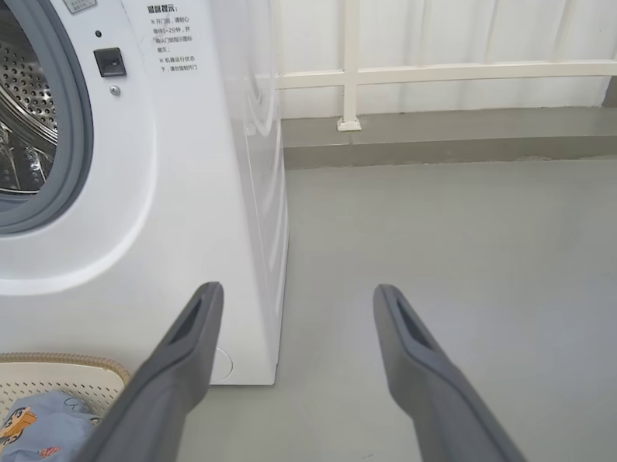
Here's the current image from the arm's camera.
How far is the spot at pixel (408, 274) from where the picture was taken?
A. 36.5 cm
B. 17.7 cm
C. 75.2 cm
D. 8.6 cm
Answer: C. 75.2 cm
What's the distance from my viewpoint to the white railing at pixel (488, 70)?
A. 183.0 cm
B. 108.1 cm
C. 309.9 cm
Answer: B. 108.1 cm
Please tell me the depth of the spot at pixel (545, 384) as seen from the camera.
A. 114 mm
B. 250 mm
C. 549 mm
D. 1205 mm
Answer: C. 549 mm
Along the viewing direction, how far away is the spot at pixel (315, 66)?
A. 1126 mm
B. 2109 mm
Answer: A. 1126 mm
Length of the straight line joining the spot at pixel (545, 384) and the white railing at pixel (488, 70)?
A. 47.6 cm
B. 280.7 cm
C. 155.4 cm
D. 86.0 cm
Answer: D. 86.0 cm
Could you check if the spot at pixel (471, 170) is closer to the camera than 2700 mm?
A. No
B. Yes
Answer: B. Yes
